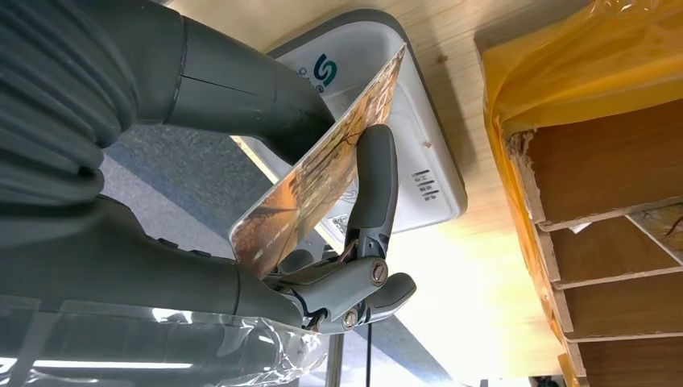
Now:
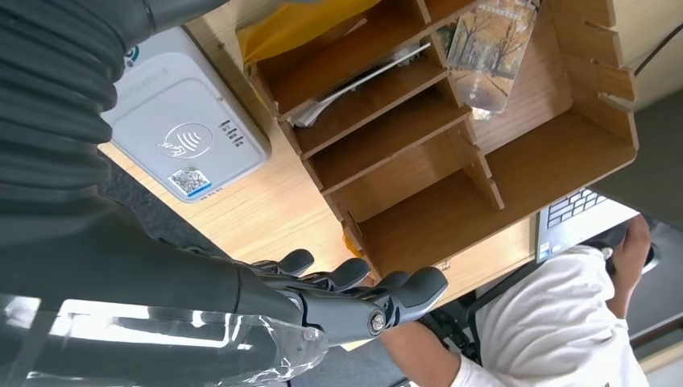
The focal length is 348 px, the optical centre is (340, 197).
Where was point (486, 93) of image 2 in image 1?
out of view
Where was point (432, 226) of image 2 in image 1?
out of view
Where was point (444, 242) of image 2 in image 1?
out of view
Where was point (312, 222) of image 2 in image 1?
[473, 273]
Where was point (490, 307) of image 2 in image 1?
out of view
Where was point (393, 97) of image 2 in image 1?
out of view
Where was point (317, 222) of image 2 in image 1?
[481, 274]
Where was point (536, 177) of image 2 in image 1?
out of view
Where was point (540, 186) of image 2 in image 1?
out of view
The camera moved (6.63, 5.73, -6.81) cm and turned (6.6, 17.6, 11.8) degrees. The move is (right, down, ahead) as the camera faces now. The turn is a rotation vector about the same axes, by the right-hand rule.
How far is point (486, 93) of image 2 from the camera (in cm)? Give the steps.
Same point in image 1: out of view, so can't triangulate
Depth ≈ 24.3 cm
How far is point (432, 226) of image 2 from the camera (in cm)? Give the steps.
Same point in image 1: out of view, so can't triangulate
Depth ≈ 24.9 cm
